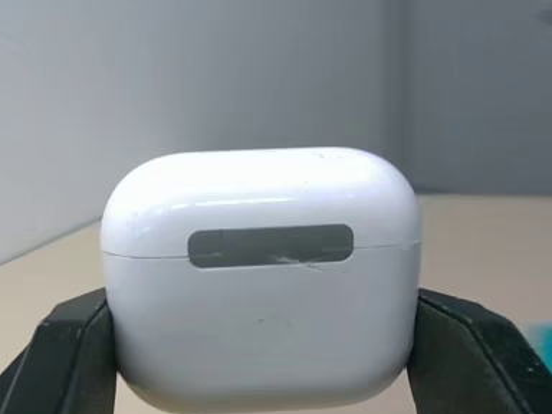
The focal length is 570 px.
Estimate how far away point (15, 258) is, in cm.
71.5
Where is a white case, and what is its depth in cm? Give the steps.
Location: (262, 266)
Opposite edges: (107, 287), (417, 272)
Size in the image = √((417 - 107)² + (287 - 272)²) = 310 px
Actual size ≈ 4.7 cm
Distance = focal length · actual size / size in the image = 570 · 4.7 / 310 = 8.6 cm
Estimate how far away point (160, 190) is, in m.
0.083
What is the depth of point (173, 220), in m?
0.082
